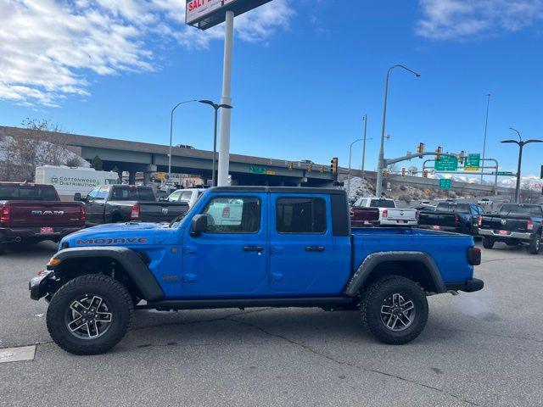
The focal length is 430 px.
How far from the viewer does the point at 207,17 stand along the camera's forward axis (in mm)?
29141

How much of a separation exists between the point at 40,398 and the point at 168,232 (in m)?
1.88

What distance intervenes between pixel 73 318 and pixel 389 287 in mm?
3440

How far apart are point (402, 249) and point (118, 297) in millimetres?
3197

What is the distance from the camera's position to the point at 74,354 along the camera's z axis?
438cm

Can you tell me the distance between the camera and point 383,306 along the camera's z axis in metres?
4.96

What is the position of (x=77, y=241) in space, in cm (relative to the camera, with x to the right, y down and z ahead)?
(-206, 40, 455)

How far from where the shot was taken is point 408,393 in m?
3.73

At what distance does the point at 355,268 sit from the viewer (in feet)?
16.1

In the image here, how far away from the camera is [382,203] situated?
22.4m

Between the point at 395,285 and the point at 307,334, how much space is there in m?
1.24

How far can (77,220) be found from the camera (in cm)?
1054

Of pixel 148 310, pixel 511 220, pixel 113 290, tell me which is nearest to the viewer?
pixel 113 290

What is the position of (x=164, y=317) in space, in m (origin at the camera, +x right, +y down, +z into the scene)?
(-1.44, 1.54, 5.75)

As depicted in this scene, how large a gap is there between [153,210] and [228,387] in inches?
345

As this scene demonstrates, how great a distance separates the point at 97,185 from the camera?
27.0 m

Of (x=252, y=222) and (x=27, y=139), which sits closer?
(x=252, y=222)

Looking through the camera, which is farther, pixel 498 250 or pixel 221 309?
pixel 498 250

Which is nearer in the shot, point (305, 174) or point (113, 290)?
point (113, 290)

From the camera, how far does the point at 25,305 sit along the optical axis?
605cm

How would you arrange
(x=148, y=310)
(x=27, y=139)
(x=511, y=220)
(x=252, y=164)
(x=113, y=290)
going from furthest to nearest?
(x=252, y=164), (x=27, y=139), (x=511, y=220), (x=148, y=310), (x=113, y=290)

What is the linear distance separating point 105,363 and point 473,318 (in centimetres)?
491

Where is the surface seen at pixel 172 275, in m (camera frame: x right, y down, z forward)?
(-1.06, 0.78, 4.58)
